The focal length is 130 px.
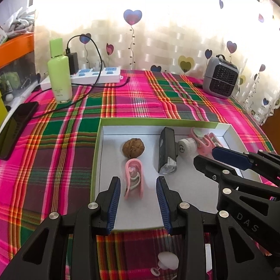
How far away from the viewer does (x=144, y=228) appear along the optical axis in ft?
0.408

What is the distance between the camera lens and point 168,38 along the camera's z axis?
0.381 m

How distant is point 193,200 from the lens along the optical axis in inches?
5.95

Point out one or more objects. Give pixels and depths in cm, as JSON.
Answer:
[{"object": "pink clip", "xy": [134, 178], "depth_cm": 15.1}]

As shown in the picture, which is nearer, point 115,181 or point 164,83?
point 115,181

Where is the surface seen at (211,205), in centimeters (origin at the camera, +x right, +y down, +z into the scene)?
(9.9, 8.8, 14.6)

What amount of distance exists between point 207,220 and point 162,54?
528 mm

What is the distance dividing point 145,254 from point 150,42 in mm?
557

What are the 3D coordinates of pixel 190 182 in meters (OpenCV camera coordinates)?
(0.071, 0.059, 0.169)

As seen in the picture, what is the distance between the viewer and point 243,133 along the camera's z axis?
0.874 feet

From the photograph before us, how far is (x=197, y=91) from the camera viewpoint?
0.382 m

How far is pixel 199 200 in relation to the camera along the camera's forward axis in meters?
0.152

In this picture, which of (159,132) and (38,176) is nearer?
(38,176)

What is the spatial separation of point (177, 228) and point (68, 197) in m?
0.135

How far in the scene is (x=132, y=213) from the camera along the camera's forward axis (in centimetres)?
13.5

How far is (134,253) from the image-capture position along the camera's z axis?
0.104 m

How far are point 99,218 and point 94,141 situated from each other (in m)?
0.145

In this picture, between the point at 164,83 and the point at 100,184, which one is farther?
the point at 164,83
